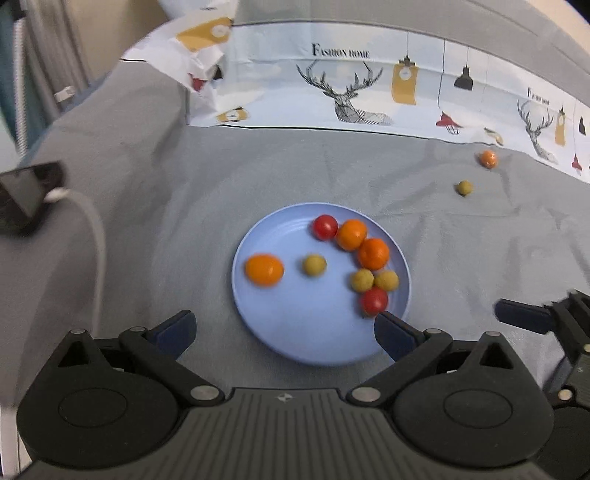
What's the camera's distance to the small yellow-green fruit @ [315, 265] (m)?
0.298 meters
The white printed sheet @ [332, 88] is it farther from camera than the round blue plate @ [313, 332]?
yep
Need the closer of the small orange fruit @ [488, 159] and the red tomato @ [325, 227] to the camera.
the red tomato
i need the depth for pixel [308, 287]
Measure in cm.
30.3 centimeters
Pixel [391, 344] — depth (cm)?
11.5 centimeters
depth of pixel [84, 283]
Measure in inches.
7.4 inches
